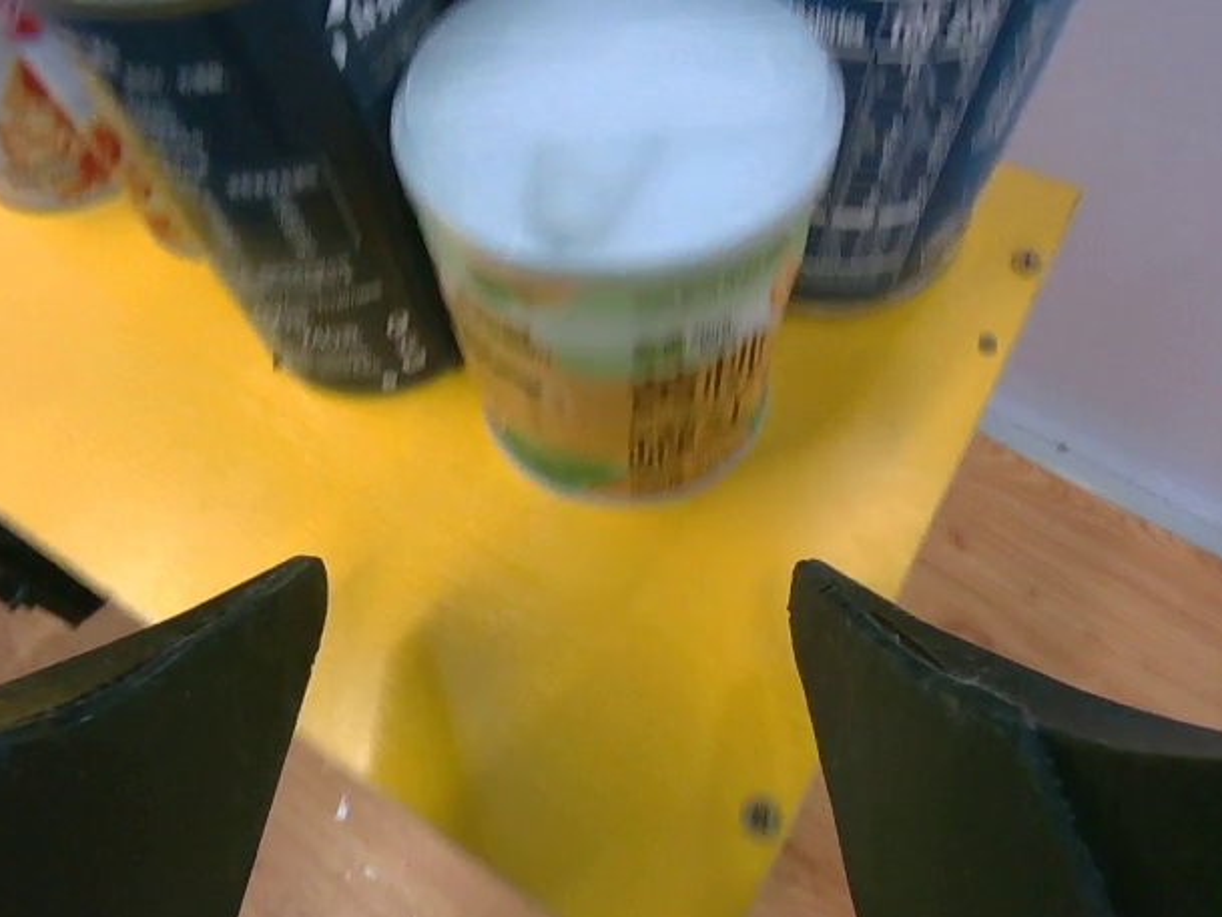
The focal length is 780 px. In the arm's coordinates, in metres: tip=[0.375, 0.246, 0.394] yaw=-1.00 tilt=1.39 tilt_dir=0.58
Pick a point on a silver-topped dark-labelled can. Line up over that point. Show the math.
Silver-topped dark-labelled can: pixel (257, 101)
Going straight down, the gripper lands at: (564, 628)
Gap right in the picture ≈ -0.046 m
Gap up in the picture ≈ 0.062 m
Picture right, in the arm's axes = (cos(yaw), sin(yaw)) = (cos(-1.00), sin(-1.00)) = (0.540, -0.841)
Picture up, in the arm's axes = (-sin(yaw), cos(yaw)) = (0.841, 0.540)
Move = gap right · picture right + gap up · picture up = -0.046 · (0.540, -0.841) + 0.062 · (0.841, 0.540) = (0.027, 0.072) m
Target = tip + move = (0.375, 0.246) + (0.027, 0.072) = (0.402, 0.318) m
Distance to move = √(0.027² + 0.072²) = 0.077 m
Already lined up (within 0.02 m)? 0.077 ≥ 0.02, so no
